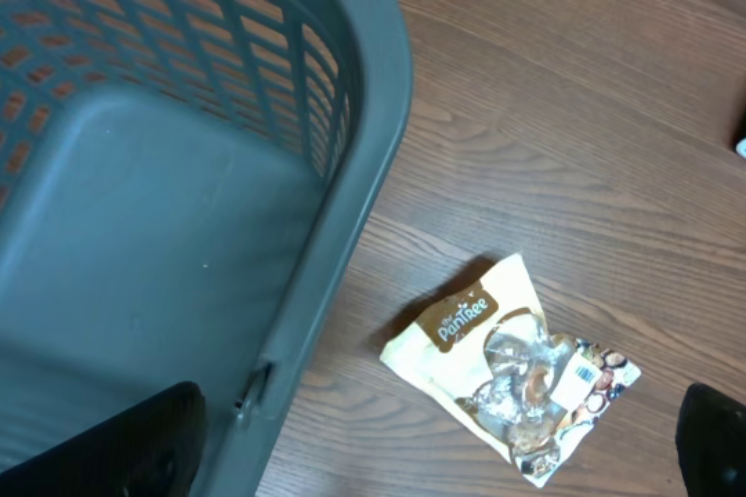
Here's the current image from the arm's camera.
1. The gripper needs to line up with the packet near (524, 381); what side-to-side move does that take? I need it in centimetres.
right by 8 cm
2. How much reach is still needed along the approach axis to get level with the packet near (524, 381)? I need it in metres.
~0.25 m
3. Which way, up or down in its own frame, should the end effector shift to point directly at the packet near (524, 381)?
down
